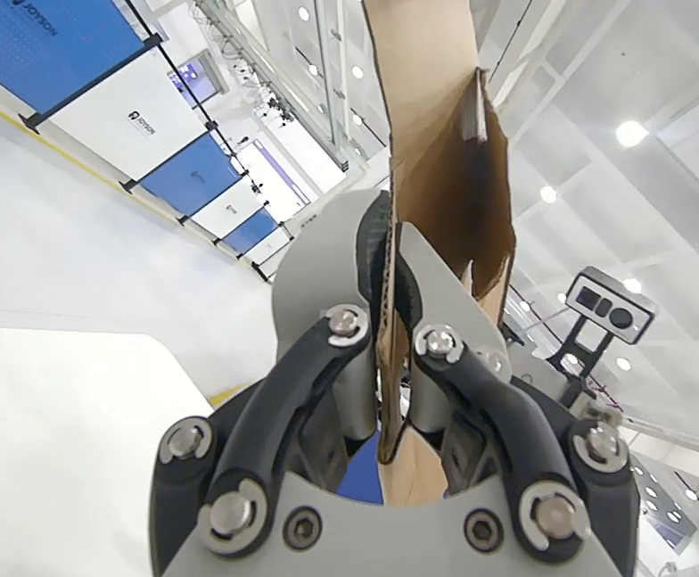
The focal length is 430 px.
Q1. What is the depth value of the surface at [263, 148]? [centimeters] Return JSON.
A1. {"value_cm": 643.1}

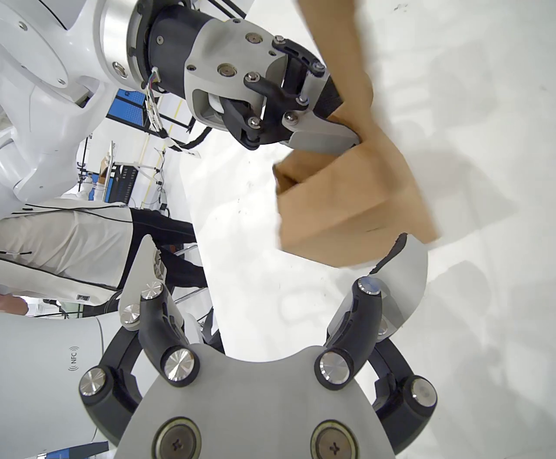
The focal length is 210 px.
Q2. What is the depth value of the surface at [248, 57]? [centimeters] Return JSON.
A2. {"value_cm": 12.9}

